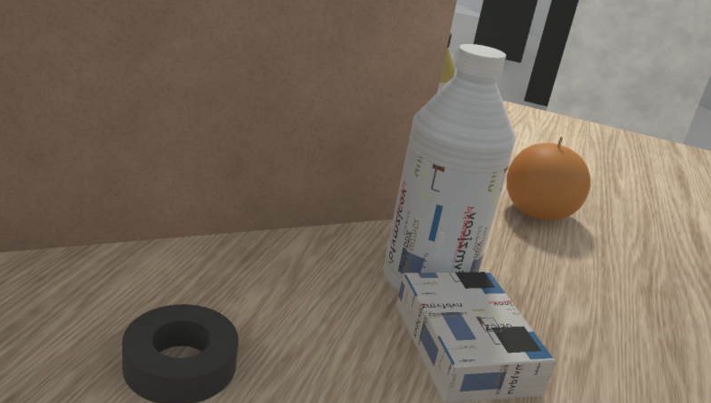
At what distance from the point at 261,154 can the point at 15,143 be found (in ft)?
0.54

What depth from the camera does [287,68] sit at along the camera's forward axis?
471mm

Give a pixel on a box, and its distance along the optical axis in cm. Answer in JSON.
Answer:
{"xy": [473, 337], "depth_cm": 39.9}

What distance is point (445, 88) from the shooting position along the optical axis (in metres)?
0.44

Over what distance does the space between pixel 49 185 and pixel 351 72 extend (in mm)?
224

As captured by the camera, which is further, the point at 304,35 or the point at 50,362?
the point at 304,35

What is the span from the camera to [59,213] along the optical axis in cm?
45.4

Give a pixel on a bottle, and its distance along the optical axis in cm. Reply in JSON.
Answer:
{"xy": [452, 173], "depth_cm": 42.8}

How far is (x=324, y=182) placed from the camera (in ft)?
1.74

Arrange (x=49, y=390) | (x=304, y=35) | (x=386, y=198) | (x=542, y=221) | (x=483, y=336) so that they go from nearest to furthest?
1. (x=49, y=390)
2. (x=483, y=336)
3. (x=304, y=35)
4. (x=386, y=198)
5. (x=542, y=221)

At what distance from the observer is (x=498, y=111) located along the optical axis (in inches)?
16.85

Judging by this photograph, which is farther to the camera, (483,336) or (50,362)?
(483,336)

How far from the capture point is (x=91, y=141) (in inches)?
17.29

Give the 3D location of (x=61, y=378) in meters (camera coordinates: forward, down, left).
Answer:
(0.359, 0.096, 0.159)

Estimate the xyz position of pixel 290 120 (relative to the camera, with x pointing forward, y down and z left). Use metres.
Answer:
(0.491, -0.060, 0.048)

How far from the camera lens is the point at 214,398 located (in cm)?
36.4

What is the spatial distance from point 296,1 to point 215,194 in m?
0.15

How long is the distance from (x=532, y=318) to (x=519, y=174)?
6.34 inches

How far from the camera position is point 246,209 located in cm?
51.3
